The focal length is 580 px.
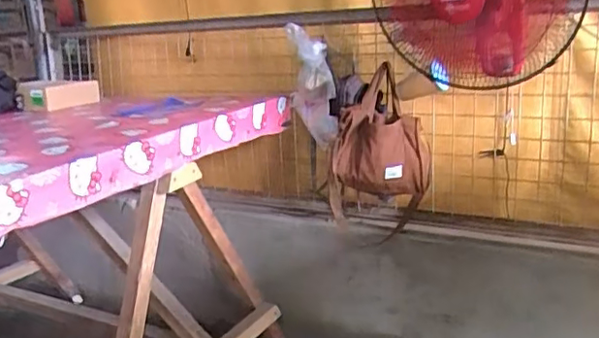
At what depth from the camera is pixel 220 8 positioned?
2076 mm

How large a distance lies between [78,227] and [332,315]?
41.32 inches

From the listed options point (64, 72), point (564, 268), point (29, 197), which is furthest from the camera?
point (64, 72)

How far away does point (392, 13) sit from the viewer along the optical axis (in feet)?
4.959

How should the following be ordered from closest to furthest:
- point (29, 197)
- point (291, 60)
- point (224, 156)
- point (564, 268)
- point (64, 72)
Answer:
point (29, 197)
point (564, 268)
point (291, 60)
point (224, 156)
point (64, 72)

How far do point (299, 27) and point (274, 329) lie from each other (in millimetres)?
950

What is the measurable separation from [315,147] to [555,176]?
69.4 cm

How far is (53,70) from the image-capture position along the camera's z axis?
7.452 feet

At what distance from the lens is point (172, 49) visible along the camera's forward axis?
2.000 m

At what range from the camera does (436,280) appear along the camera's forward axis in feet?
5.347

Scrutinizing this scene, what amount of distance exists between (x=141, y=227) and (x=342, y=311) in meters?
0.679

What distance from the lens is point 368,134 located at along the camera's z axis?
4.937ft

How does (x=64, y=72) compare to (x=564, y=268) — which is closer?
(x=564, y=268)

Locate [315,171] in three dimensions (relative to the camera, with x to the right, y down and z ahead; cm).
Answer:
(5.1, 0.8, 187.1)

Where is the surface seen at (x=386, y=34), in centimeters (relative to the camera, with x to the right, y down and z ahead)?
(23.5, -36.3, 157.9)

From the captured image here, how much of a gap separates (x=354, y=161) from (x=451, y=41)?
0.395 metres

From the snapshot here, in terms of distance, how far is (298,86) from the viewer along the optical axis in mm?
1716

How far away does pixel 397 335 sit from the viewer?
1749mm

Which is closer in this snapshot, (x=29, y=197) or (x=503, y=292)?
(x=29, y=197)

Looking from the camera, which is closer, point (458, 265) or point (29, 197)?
point (29, 197)

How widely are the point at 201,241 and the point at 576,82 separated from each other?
1.277 metres

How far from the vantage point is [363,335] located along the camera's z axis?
1794 millimetres

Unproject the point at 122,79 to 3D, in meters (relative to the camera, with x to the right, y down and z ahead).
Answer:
(-0.650, -0.330, 2.146)
